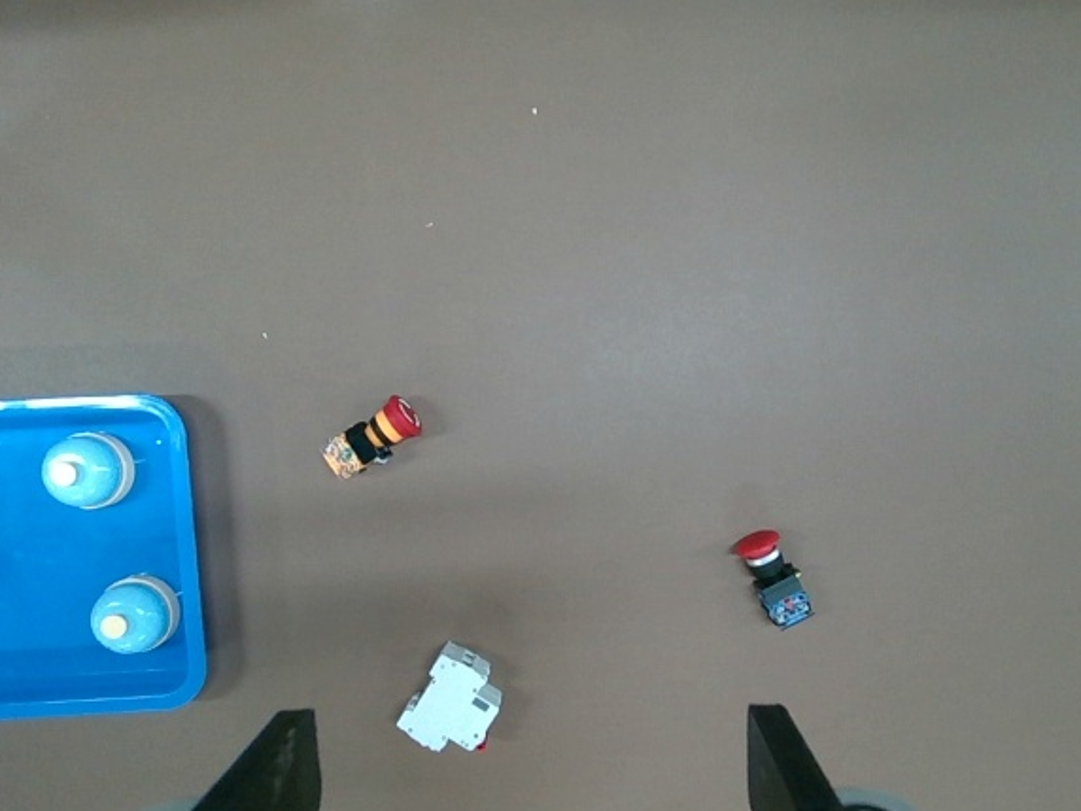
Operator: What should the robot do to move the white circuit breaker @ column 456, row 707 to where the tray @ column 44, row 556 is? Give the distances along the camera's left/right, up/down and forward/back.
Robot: 14.2 inches left / 4.8 inches up / 0.8 inches forward.
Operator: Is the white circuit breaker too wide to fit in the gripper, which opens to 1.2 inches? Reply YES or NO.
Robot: YES.
